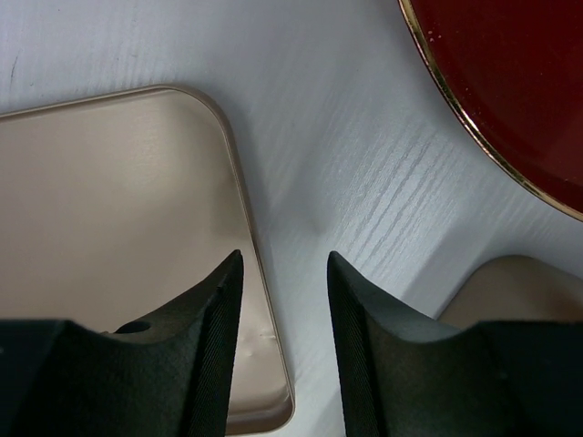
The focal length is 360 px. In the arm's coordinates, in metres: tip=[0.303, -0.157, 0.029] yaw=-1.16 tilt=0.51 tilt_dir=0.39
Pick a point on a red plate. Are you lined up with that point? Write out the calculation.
Red plate: pixel (503, 58)
Spot straight below the gripper: (284, 247)
Error right in the picture ≈ 0.080 m
Error up in the picture ≈ 0.079 m
Picture right, in the arm's axes = (cos(yaw), sin(yaw)) = (cos(-1.16), sin(-1.16)) = (0.399, -0.917)
Picture up, in the arm's axes = (-sin(yaw), cos(yaw)) = (0.917, 0.399)
Move = error right × picture right + error up × picture up = 0.080 × (0.399, -0.917) + 0.079 × (0.917, 0.399) = (0.104, -0.042) m
New position = tip + move = (0.303, -0.157) + (0.104, -0.042) = (0.407, -0.199) m
Length of the move = √(0.104² + (-0.042)²) = 0.112 m
Lined up (within 0.02 m)? 0.112 ≥ 0.02, so no
